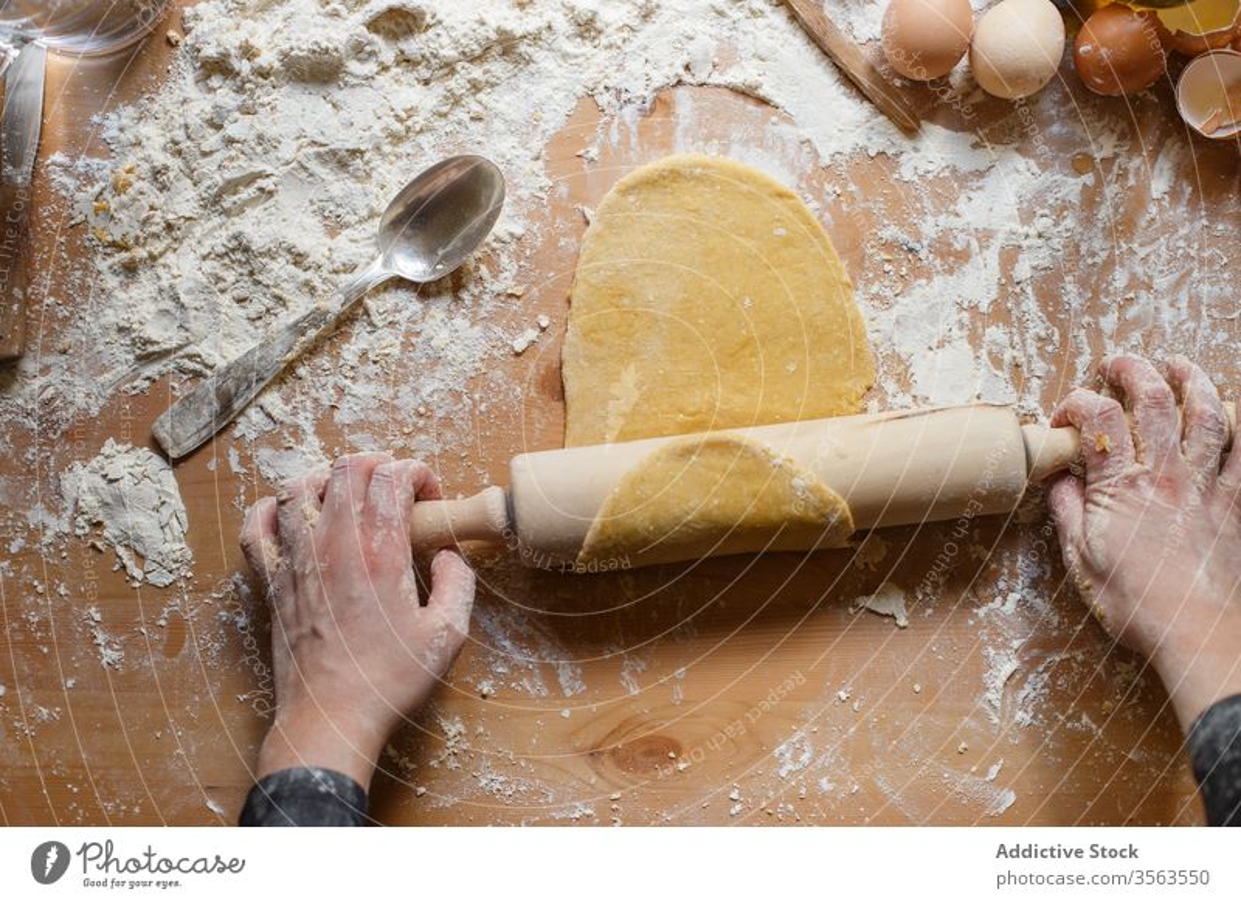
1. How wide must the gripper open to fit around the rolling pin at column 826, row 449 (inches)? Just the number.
2.3
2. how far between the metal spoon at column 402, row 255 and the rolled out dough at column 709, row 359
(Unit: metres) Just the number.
0.159
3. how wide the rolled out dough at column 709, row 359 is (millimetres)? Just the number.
149
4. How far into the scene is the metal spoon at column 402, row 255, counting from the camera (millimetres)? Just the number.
664
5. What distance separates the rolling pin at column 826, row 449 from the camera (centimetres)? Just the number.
62.1
